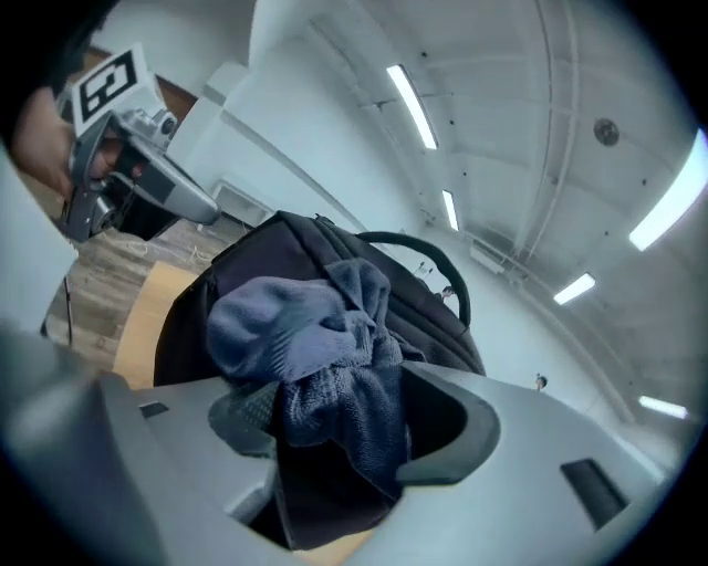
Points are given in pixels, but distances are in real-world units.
What is the Euclidean distance between pixel column 472, row 209 and pixel column 476, row 161? -> 1.37 meters
Who is nearer to the camera, pixel column 233, row 228 or pixel column 424, row 275? -> pixel column 233, row 228
Need the camera-distance difference: pixel column 472, row 209 minus pixel column 366, row 135. -> 0.53 meters
If I drew a straight line from pixel column 366, row 135 to pixel column 233, row 228, how long would it be? -> 3.01 meters
Could you estimate how far pixel column 476, row 161 is from the camera? -> 2.04 meters
Pixel column 462, row 258 and pixel column 316, row 175: which is further from the camera? -> pixel column 462, row 258
So how far is pixel column 462, row 258 from pixel column 316, row 175? -> 4.20 meters
